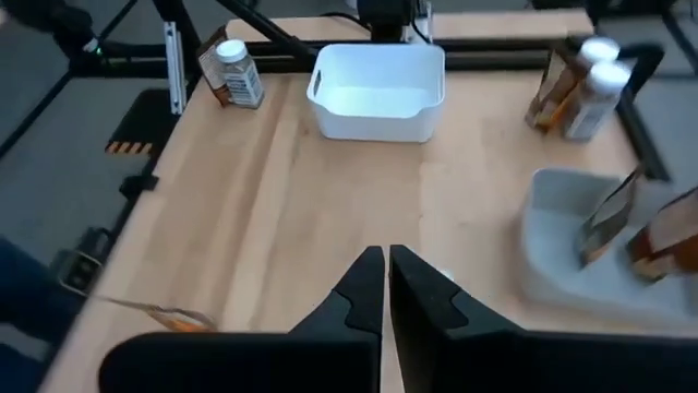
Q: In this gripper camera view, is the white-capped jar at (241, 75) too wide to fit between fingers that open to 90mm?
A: No.
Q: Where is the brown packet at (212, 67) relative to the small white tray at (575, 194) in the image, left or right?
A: Left.
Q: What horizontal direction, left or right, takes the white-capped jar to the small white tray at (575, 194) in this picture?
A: Right.
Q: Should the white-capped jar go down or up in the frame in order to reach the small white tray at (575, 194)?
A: Down.
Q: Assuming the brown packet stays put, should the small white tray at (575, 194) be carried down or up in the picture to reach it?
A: Up.
